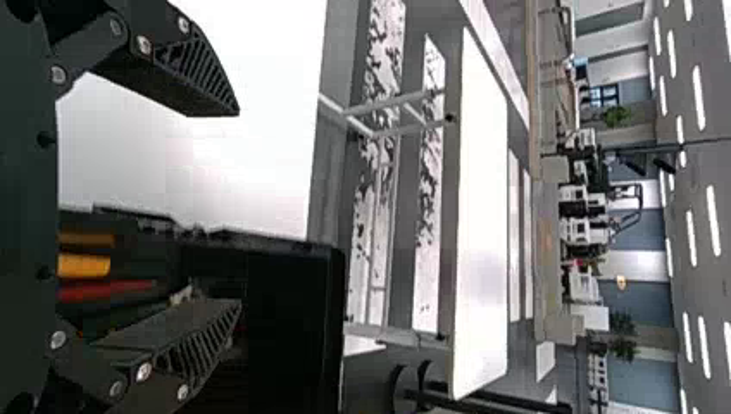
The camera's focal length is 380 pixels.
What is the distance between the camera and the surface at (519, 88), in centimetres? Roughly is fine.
567
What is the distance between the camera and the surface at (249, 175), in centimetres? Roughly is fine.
48
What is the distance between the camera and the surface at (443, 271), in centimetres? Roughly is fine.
289
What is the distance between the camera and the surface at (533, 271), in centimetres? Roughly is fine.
586
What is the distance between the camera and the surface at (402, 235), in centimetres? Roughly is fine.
235
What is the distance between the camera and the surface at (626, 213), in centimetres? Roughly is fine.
983
